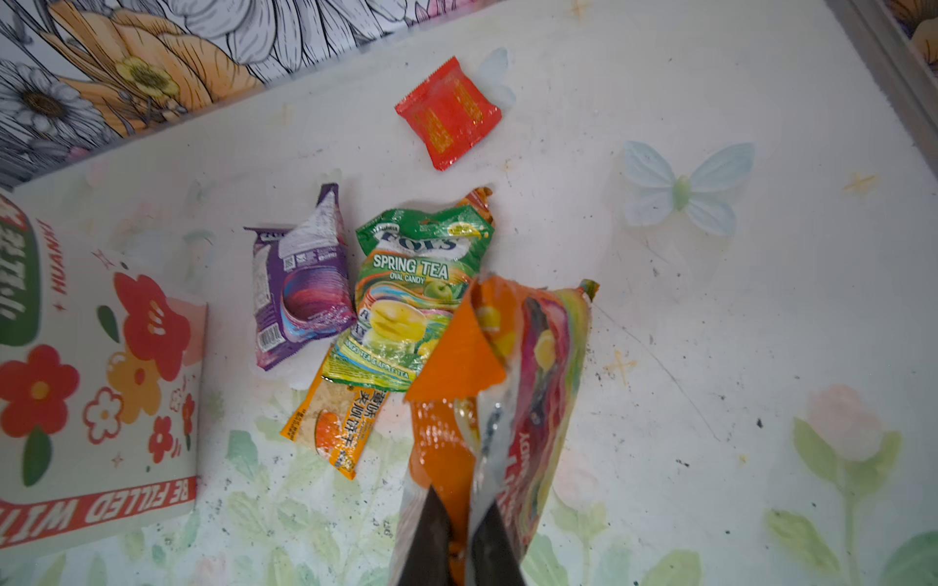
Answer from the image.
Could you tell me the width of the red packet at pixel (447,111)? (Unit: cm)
Roughly 7.4cm.
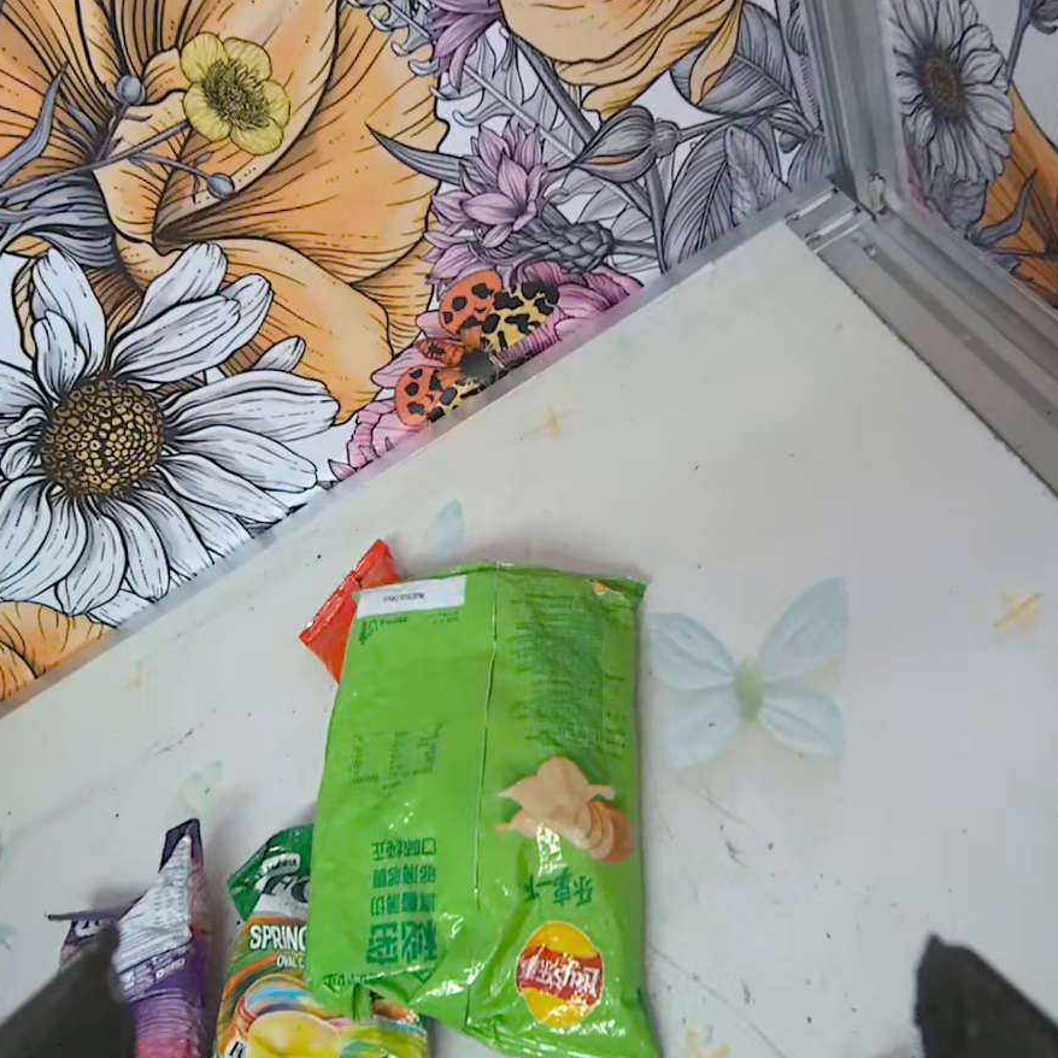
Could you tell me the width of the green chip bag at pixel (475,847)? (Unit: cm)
Roughly 15.7cm.
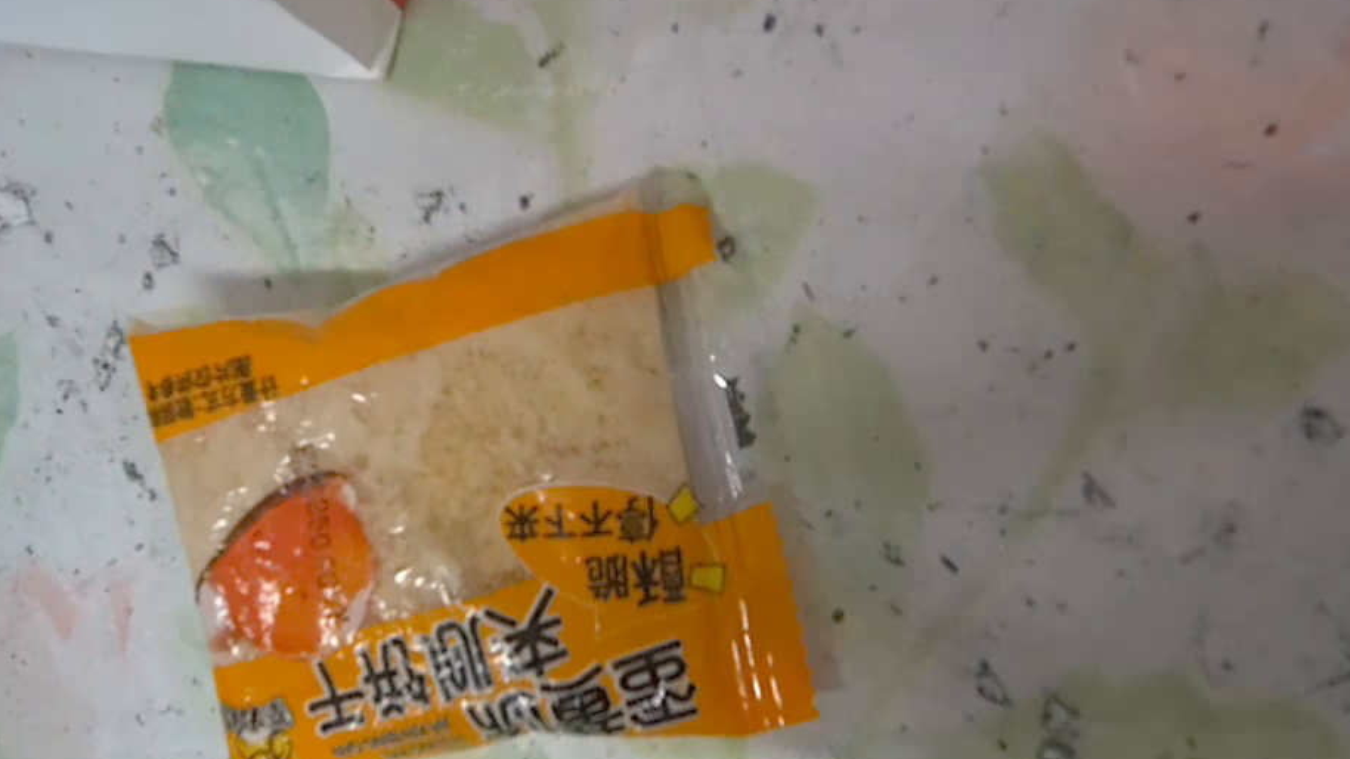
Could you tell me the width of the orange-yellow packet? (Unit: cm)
Roughly 9.0cm.
